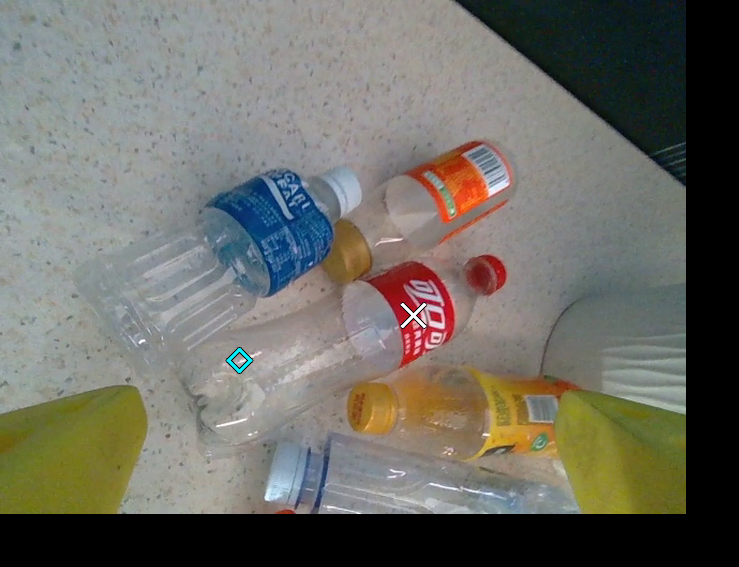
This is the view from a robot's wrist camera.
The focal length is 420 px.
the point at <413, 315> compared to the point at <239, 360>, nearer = point at <239, 360>
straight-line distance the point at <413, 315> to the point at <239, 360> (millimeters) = 102
